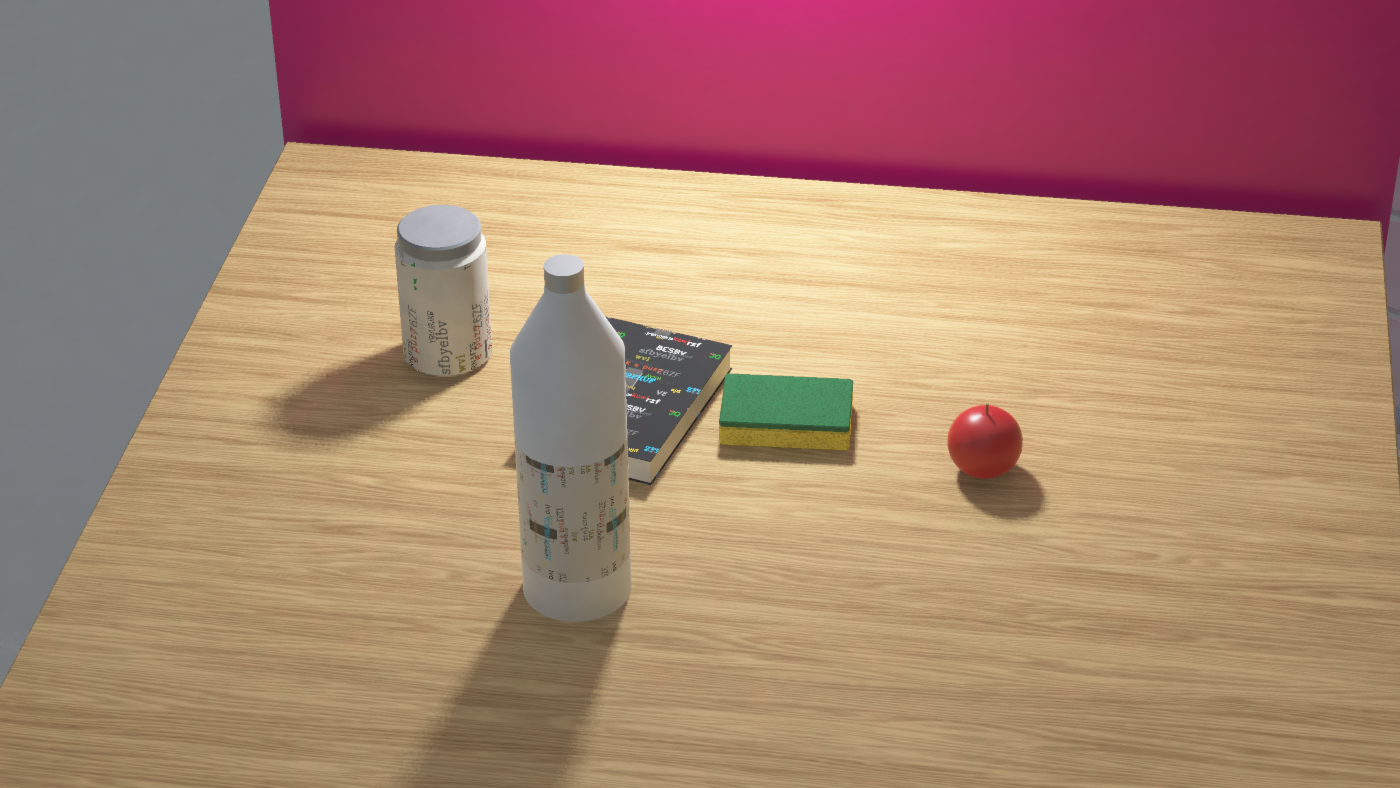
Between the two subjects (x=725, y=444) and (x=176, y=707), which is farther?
(x=725, y=444)

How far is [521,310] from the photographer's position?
265.0 centimetres

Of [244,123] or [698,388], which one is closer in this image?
[698,388]

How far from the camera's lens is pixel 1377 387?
254.0 cm

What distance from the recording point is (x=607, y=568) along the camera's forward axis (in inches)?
89.32

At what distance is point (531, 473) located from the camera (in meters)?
2.217

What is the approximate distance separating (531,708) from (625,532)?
16.4cm

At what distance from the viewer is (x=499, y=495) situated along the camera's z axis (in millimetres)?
2424

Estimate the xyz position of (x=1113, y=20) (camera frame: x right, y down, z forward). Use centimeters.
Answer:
(39.0, -35.3, 270.8)

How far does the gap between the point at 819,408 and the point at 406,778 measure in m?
0.539

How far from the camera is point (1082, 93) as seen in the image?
108.58 inches

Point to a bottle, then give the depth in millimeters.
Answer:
(571, 451), 2190 millimeters

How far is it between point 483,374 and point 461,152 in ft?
1.343

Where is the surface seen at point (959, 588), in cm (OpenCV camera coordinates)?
(21.0, 15.7, 231.9)

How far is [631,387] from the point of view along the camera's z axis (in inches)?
98.64

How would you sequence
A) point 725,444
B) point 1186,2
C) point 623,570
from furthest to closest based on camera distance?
point 1186,2
point 725,444
point 623,570

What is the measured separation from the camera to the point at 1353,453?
2.462 m

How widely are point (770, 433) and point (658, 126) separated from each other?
1.641ft
